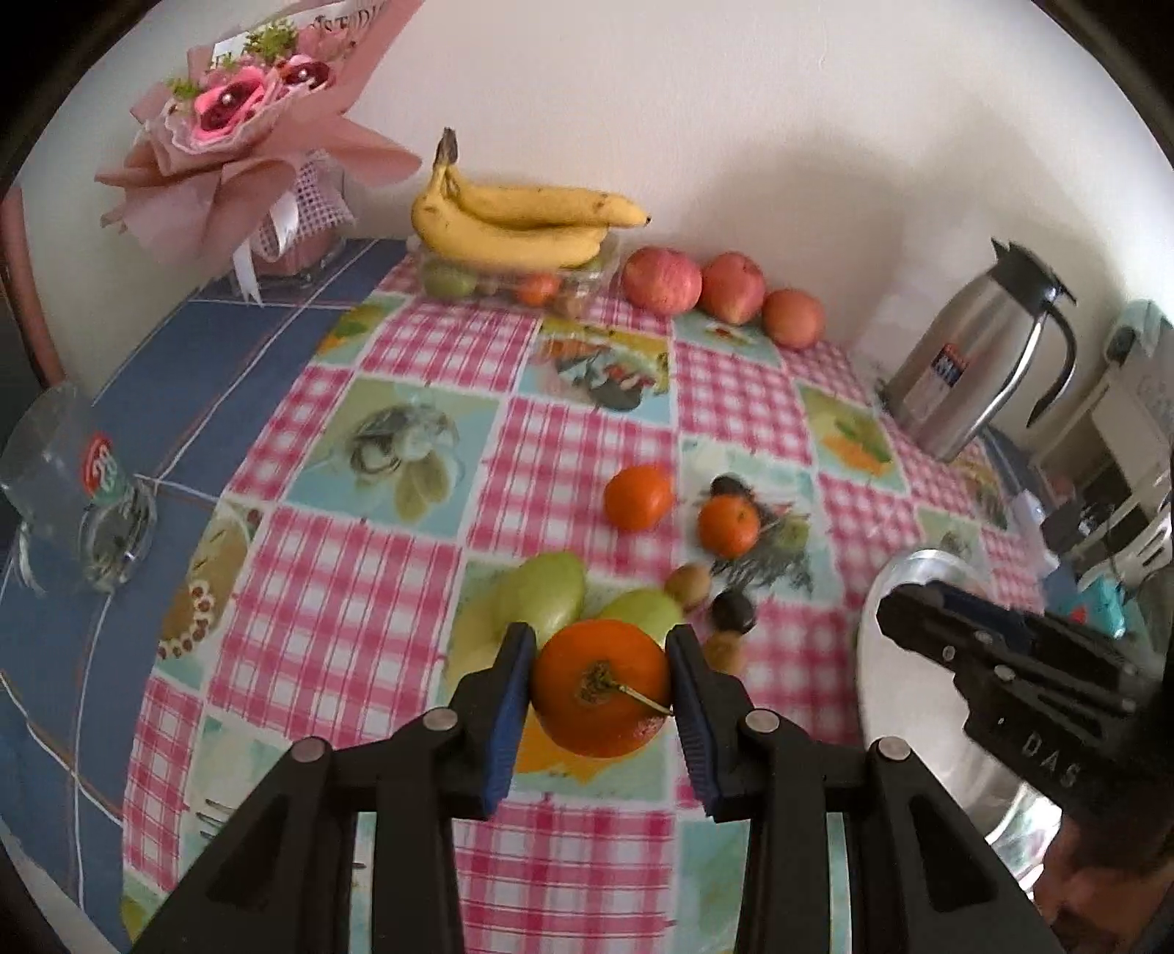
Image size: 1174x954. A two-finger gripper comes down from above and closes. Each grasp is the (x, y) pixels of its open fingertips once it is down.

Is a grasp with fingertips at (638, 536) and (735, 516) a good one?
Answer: No

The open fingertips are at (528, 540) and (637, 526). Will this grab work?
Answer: No

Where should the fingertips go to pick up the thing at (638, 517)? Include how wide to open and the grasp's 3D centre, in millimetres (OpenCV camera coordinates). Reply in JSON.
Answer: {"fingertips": [[577, 525], [683, 503]], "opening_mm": 71, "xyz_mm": [23, -1, 264]}

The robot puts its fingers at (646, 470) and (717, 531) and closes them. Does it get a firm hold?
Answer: No

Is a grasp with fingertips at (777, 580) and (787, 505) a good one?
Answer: No

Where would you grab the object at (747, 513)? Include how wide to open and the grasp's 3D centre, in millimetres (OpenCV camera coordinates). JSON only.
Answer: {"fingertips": [[685, 504], [756, 565]], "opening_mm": 59, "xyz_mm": [78, 11, 271]}

